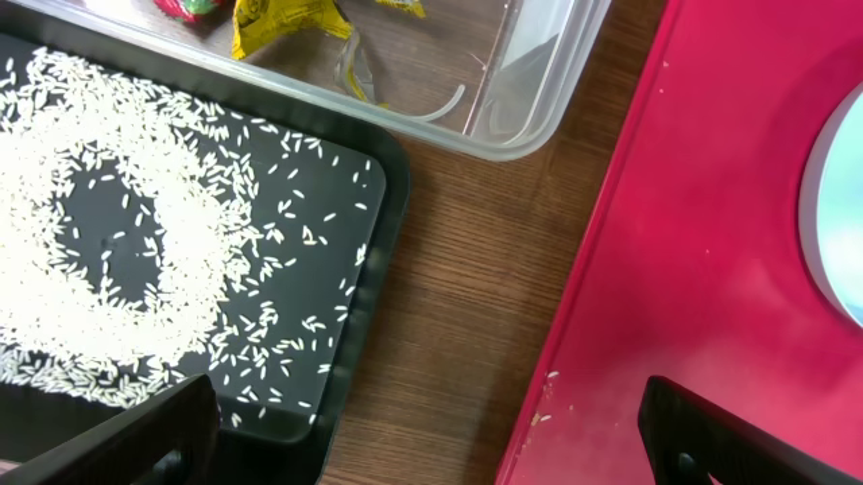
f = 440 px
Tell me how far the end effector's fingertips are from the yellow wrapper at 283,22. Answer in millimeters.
170 millimeters

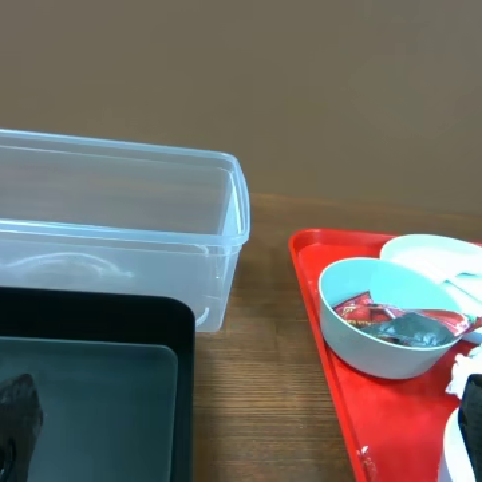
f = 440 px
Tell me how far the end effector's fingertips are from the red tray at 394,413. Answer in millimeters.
256 millimeters

